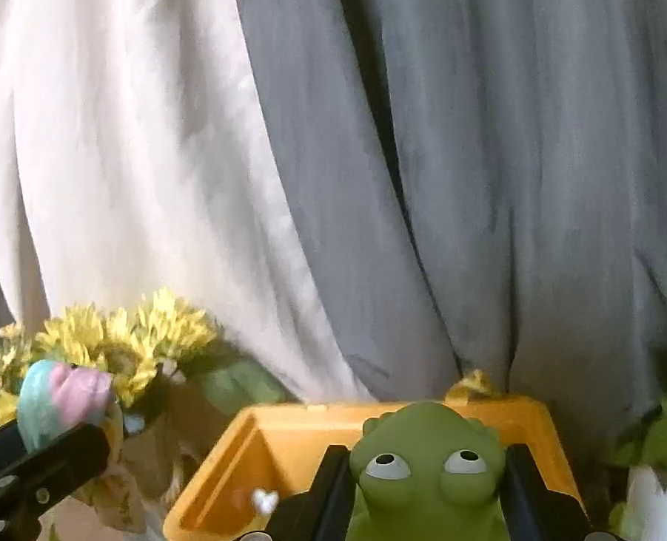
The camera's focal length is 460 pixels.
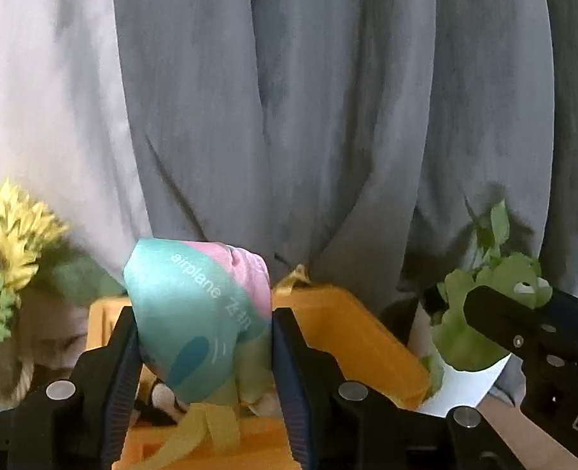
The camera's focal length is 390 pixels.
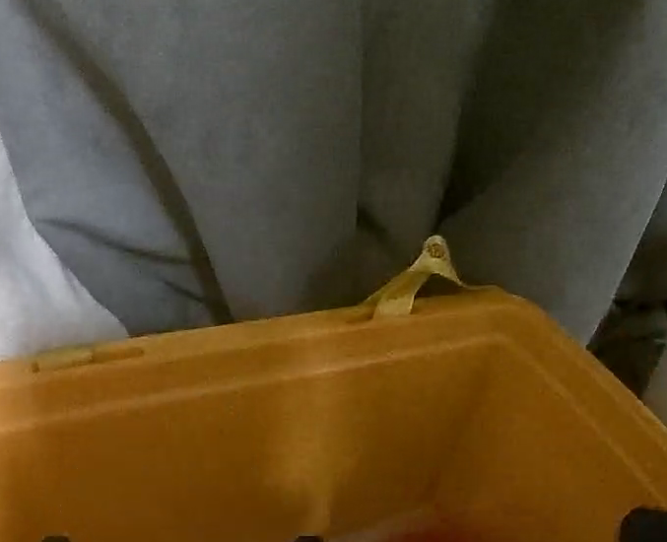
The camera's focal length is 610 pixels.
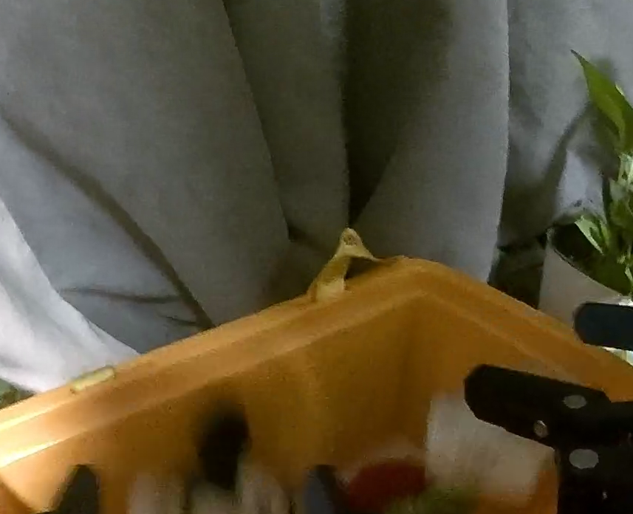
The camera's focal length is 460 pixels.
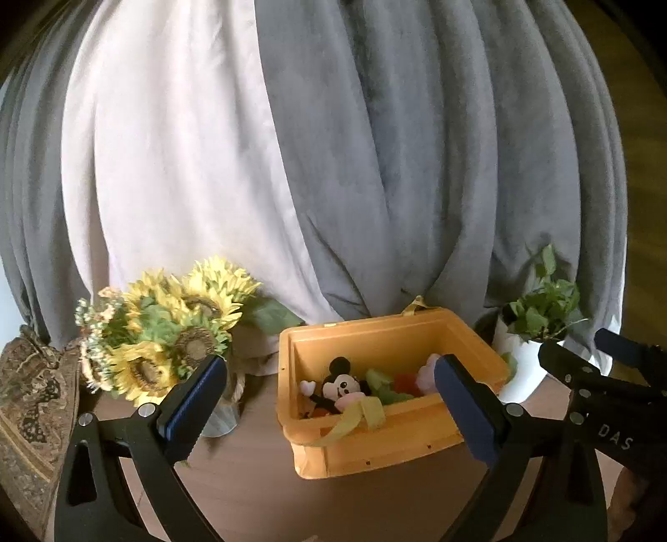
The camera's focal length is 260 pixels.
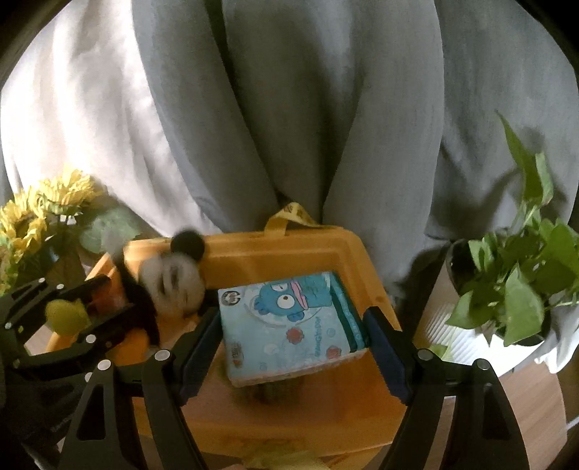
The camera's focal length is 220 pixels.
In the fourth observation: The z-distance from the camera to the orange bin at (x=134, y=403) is 0.181 m.
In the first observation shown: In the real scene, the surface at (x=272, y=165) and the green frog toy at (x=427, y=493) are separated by 0.440 m, point to point.
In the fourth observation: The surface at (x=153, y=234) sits 0.228 m from the camera.
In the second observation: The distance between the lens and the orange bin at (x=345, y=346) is 0.432 m.
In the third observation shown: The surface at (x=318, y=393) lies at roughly 0.234 m from the camera.
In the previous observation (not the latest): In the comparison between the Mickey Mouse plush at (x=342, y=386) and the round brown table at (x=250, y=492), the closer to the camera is the round brown table.
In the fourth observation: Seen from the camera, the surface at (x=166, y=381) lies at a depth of 0.190 m.
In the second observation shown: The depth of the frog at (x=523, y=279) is 0.165 m.
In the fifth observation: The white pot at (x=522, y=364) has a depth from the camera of 0.306 m.
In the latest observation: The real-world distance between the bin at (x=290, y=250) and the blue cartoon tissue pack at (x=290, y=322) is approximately 0.120 m.
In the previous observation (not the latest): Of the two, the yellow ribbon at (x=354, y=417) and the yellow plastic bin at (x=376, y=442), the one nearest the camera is the yellow ribbon.
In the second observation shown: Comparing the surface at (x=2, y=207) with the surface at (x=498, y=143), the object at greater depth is the surface at (x=498, y=143).
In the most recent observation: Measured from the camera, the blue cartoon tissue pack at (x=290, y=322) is 0.103 m away.
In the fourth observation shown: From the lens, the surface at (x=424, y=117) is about 0.245 m away.
